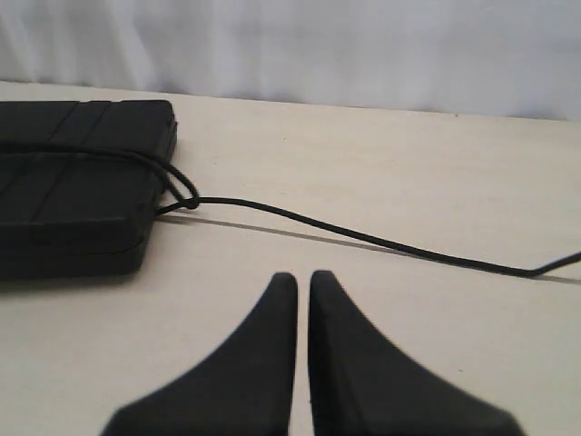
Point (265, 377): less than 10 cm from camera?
yes

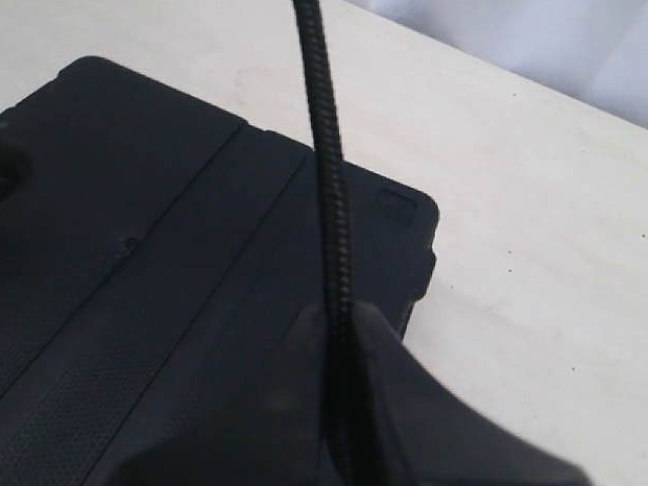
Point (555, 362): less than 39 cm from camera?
yes

